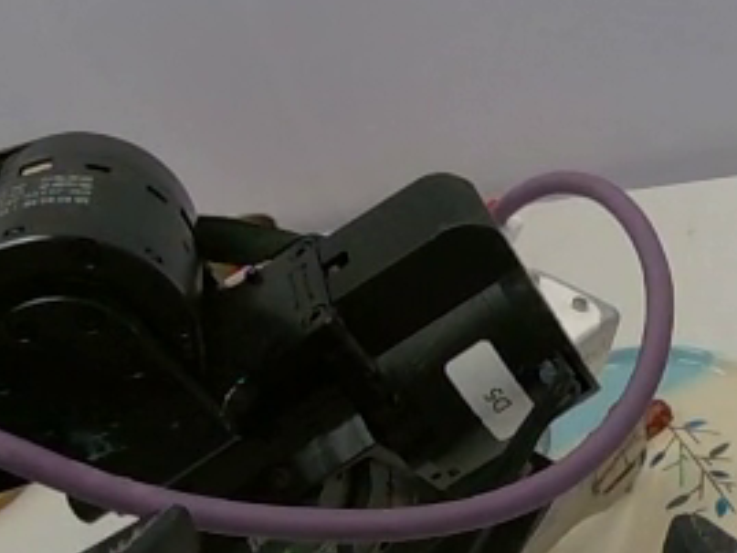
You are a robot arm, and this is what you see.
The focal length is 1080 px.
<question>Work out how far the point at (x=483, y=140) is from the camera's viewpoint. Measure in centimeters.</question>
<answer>85.4 cm</answer>
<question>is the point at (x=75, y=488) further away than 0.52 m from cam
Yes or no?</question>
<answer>No</answer>
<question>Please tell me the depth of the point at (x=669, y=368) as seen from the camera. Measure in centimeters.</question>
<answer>60.8 cm</answer>
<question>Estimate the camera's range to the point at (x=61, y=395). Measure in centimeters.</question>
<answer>24.2 cm</answer>
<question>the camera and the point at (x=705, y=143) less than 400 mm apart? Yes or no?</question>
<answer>No</answer>
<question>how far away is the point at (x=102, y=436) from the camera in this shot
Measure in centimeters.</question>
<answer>24.8 cm</answer>
